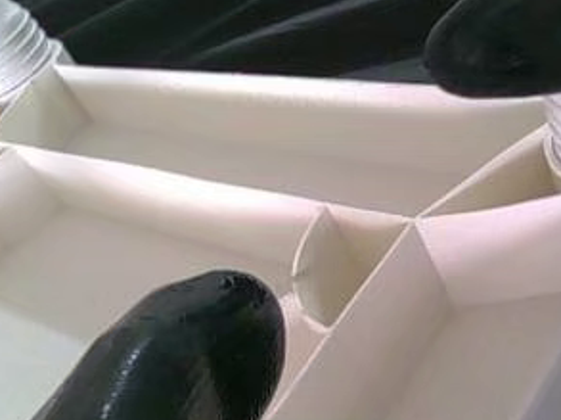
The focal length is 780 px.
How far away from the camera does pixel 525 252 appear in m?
0.18

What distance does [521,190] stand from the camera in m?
0.19

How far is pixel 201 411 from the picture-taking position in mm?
75

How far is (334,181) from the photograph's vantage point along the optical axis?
0.843ft

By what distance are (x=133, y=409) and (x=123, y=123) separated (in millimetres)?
296

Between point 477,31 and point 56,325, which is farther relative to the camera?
point 56,325

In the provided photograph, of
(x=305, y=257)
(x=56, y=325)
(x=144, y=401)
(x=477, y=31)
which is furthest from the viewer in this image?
(x=56, y=325)

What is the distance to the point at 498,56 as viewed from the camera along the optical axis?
0.440ft

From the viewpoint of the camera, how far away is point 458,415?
175 millimetres

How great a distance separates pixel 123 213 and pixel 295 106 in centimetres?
7.7

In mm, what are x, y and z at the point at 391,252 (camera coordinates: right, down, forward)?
(27, 10, 187)

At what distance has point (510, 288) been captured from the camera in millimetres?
187

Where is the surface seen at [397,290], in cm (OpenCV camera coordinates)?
(2.8, 2.0, 18.7)

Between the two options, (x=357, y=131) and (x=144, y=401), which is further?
(x=357, y=131)

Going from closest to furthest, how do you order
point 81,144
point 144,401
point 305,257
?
point 144,401 → point 305,257 → point 81,144

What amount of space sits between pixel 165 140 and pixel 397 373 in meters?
0.17

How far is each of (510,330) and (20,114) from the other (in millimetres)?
268

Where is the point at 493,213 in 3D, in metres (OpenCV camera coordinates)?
(0.050, 0.001, 0.180)

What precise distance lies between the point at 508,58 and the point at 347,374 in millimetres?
83

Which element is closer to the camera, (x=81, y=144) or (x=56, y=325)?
(x=56, y=325)

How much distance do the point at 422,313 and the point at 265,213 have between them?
63 millimetres

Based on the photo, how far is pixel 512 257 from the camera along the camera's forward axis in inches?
7.14

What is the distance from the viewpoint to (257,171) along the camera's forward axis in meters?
0.28
